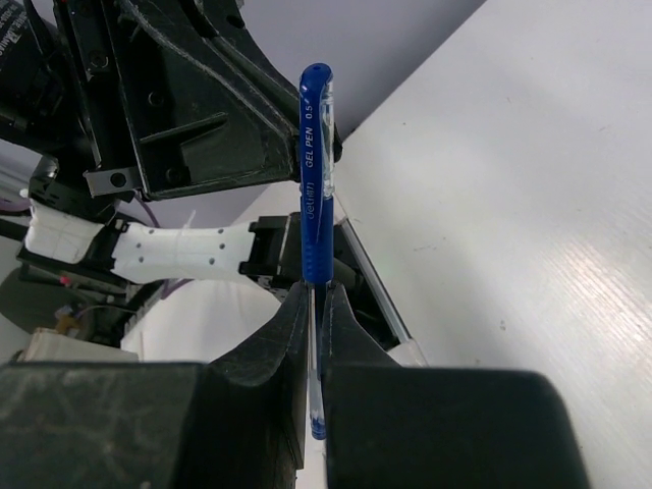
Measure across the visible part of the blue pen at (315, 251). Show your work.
Physical size ~ 1.0 cm
Opposite edges: (303, 251), (333, 251)
Size in the image = 333 - 303 = 30 px
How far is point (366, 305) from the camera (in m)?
0.468
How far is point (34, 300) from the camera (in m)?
2.129
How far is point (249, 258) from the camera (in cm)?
40.4
